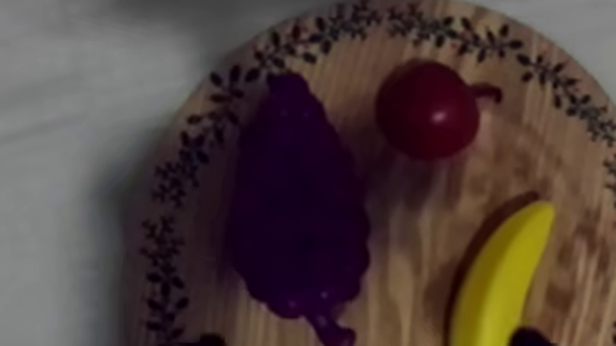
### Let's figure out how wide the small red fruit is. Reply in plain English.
Around 5.4 cm across.

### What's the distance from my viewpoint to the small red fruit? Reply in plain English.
It's about 28.2 cm away.

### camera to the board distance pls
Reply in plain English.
That's 32.1 cm.

